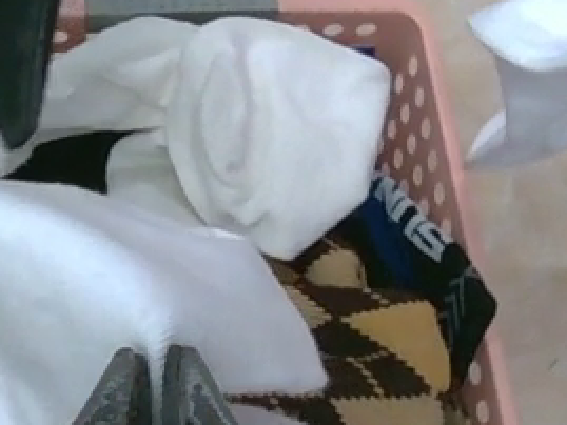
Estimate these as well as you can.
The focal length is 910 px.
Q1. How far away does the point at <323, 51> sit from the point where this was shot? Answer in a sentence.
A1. Along the camera's viewing axis, the point at <323, 51> is 0.352 meters out.

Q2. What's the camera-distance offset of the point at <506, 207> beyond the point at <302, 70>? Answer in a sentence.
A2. Along the optical axis, the point at <506, 207> is offset behind the point at <302, 70> by 0.121 meters.

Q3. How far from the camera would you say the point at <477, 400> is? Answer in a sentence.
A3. Relative to the camera, the point at <477, 400> sits at a depth of 0.354 meters.

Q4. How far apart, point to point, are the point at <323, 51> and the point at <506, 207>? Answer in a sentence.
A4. The segment joining the point at <323, 51> and the point at <506, 207> has a length of 0.161 meters.

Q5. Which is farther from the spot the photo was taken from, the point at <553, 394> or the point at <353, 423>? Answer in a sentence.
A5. Comparing the point at <553, 394> with the point at <353, 423>, the object at greater depth is the point at <553, 394>.

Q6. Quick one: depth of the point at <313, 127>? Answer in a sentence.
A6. In camera coordinates, the point at <313, 127> has a depth of 0.342 meters.

